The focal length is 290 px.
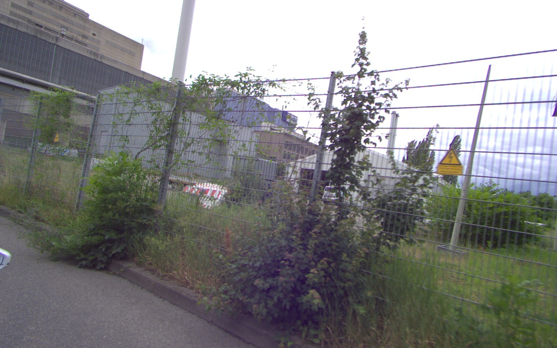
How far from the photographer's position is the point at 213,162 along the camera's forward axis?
399 centimetres

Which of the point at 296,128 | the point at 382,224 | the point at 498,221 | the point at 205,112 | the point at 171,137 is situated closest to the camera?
the point at 382,224

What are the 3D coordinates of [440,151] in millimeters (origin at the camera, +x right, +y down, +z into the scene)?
(1492, -268, 2654)

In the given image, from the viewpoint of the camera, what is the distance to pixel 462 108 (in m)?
2.47

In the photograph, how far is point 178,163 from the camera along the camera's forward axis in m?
4.10

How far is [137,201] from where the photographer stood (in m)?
4.95

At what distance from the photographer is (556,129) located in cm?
215

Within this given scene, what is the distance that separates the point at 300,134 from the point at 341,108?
61 centimetres

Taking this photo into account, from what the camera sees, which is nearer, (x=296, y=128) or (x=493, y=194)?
(x=296, y=128)

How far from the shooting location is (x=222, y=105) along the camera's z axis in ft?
12.5

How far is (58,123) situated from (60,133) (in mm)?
259

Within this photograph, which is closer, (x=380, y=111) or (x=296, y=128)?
(x=380, y=111)

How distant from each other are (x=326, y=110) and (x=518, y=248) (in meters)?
11.2

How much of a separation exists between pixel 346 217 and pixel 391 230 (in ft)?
1.61

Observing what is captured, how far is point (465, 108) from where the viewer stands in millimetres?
2502

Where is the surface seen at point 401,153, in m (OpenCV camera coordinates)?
(1.17, -0.26, 2.76)

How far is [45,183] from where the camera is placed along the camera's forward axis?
658 cm

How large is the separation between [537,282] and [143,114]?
774cm

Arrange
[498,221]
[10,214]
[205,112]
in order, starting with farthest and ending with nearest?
[498,221], [10,214], [205,112]

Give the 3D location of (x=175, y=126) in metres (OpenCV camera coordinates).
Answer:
(-1.62, -0.82, 4.45)

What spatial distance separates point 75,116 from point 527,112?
7676 millimetres

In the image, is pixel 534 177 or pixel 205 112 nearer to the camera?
pixel 534 177

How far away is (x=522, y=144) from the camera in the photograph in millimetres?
2258
